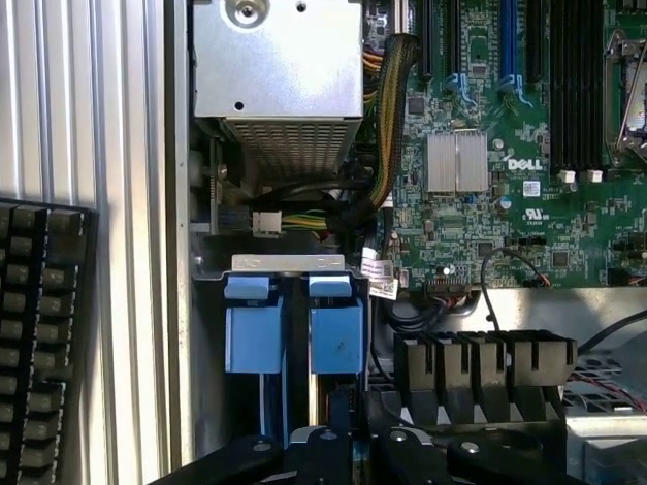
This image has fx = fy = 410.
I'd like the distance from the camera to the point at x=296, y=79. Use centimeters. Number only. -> 14.9
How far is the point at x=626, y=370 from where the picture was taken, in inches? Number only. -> 10.6
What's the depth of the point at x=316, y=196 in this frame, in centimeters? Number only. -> 28.4
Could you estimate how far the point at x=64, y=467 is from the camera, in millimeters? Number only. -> 292
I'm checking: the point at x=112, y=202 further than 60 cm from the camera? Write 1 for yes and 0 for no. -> 0
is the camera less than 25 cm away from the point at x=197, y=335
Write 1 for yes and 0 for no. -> 1
